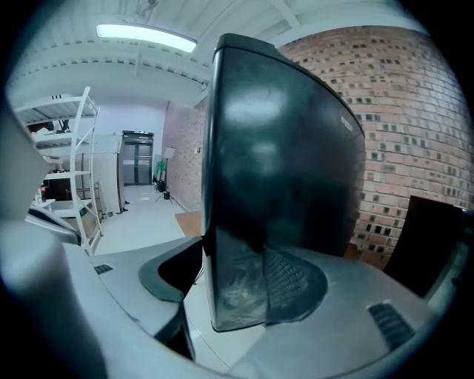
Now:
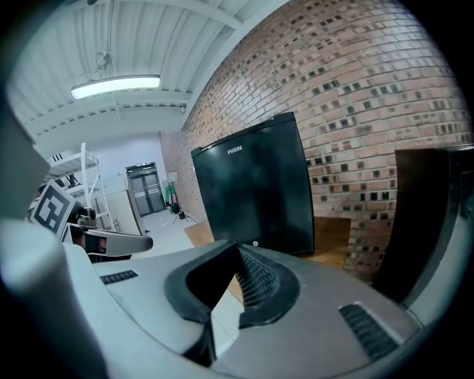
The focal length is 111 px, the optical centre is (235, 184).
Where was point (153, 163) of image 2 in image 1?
[151, 134]
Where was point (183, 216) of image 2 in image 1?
[168, 196]
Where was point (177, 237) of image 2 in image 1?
[157, 218]
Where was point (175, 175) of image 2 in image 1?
[172, 152]
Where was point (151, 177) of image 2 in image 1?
[145, 147]
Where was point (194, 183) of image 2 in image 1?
[191, 166]
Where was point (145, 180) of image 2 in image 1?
[138, 149]
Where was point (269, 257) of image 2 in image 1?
on the gripper
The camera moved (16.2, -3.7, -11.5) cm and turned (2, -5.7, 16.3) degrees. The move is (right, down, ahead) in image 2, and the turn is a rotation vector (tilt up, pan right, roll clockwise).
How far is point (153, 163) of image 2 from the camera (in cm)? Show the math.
Match in image 1: (151, 134)
Lens distortion: too large to triangulate
Estimated depth ≈ 444.4 cm
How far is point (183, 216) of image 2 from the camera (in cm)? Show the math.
Match in image 1: (168, 196)
Lens distortion: too large to triangulate
Estimated depth ≈ 386.8 cm
